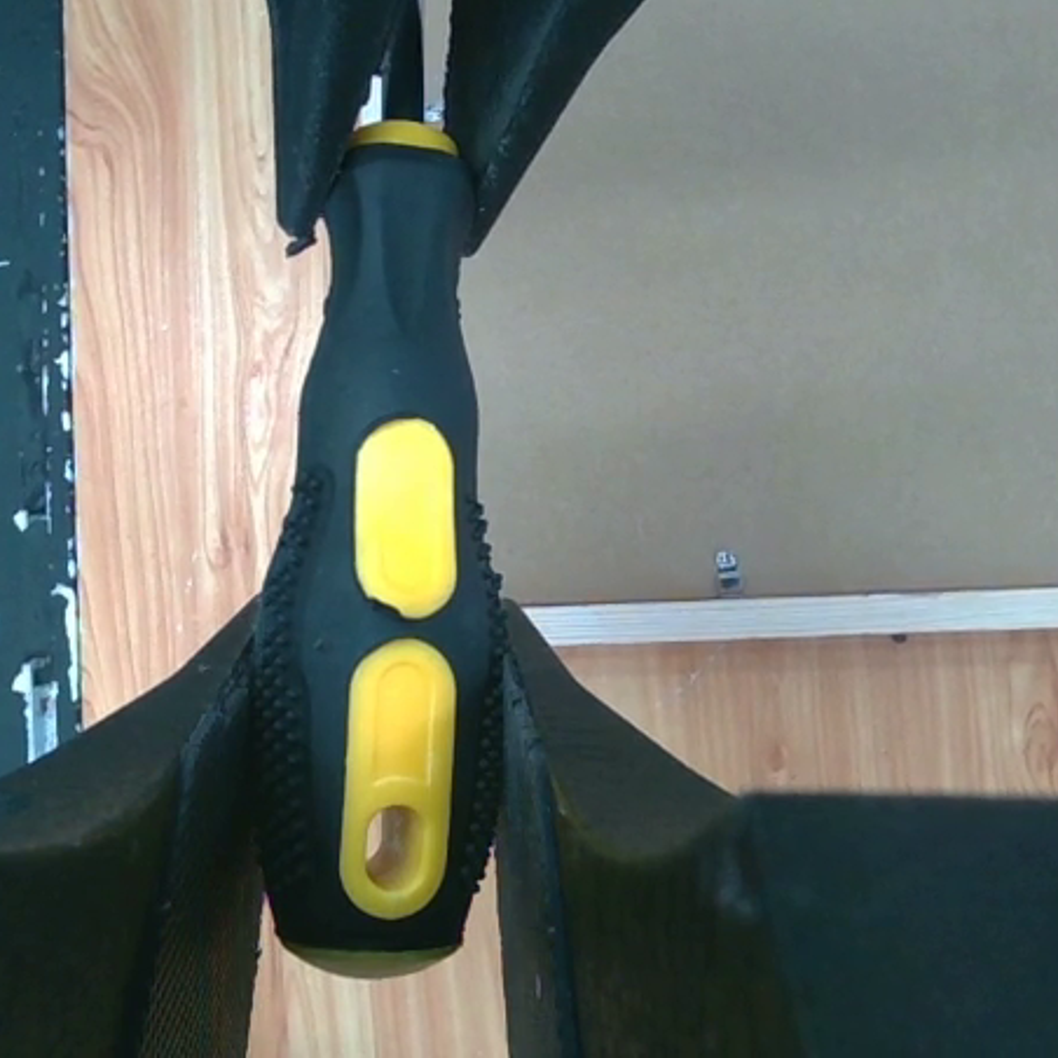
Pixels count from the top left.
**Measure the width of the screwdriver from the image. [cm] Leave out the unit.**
2.4

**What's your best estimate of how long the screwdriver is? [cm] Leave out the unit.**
10.0

